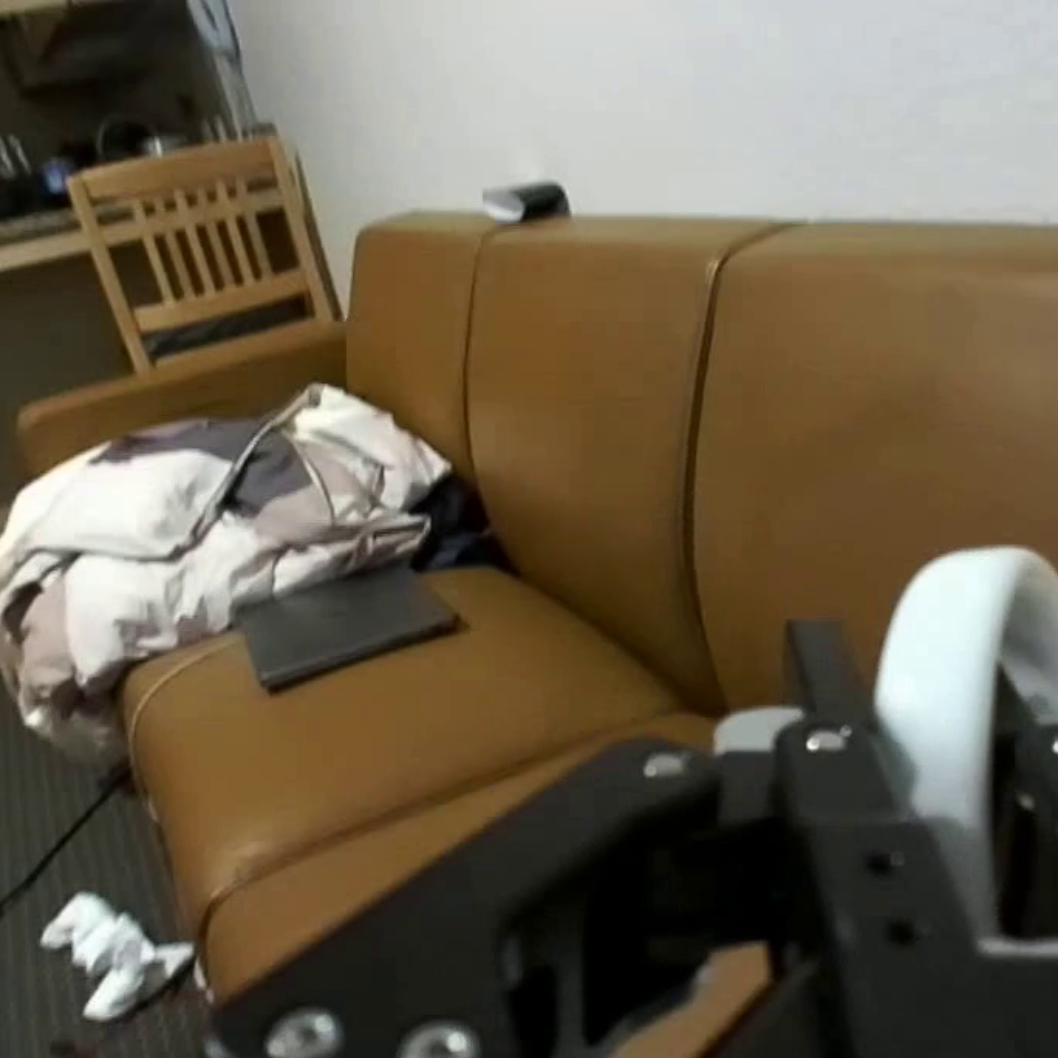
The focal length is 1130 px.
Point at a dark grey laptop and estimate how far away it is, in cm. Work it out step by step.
Location: (359, 616)
Endpoints: (249, 654), (430, 591)
Size in the image = √((430 − 249)² + (654 − 591)²) = 192 px
Real size ≈ 22.0 cm
Depth = focal length × real size / size in the image = 1130 × 22.0 / 192 = 129.5 cm
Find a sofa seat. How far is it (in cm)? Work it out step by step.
Location: (277, 771)
Endpoints: (153, 805), (569, 613)
Size in the image = √((569 − 153)² + (805 − 613)²) = 458 px
Real size ≈ 49.2 cm
Depth = focal length × real size / size in the image = 1130 × 49.2 / 458 = 121.4 cm
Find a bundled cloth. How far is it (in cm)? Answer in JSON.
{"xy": [201, 515], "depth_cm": 151.4}
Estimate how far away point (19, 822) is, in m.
2.079
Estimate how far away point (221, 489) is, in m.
1.536
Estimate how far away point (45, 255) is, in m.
2.471
